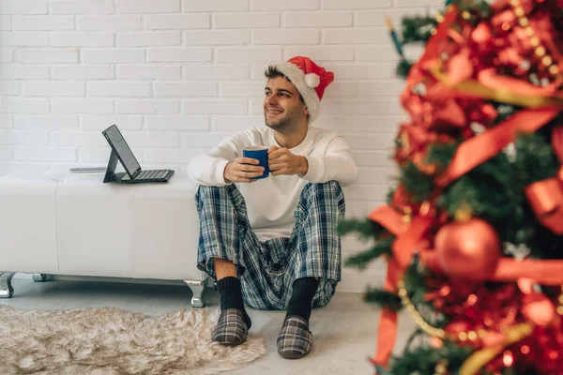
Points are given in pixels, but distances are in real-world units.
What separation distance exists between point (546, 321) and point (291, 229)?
6.36 feet

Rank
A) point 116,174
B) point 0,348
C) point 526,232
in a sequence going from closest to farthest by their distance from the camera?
point 526,232 → point 0,348 → point 116,174

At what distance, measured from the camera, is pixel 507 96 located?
3.07ft

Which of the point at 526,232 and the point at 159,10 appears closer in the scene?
the point at 526,232

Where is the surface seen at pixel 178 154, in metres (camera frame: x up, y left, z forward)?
(0.14, 0.45, 3.24)

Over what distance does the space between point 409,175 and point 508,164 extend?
0.40 ft

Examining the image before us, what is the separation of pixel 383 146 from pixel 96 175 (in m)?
1.19

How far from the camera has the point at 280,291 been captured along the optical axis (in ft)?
9.20

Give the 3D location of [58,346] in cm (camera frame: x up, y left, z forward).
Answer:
(-52, 73, 244)

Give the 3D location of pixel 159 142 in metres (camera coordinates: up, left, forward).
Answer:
(0.20, 0.53, 3.24)

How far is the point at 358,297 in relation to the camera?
3.08 m

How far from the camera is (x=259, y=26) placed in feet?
10.1

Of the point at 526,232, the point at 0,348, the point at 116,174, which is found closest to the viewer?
the point at 526,232

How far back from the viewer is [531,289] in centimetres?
102

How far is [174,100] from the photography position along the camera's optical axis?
320 cm

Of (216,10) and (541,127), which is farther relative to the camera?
(216,10)

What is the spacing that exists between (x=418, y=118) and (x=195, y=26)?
224 cm

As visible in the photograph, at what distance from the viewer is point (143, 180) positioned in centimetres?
292

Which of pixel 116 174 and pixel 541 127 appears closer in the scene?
pixel 541 127

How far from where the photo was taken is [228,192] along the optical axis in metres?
2.71

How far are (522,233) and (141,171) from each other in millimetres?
2333

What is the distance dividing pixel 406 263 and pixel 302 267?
159 centimetres

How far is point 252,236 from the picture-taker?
9.09ft
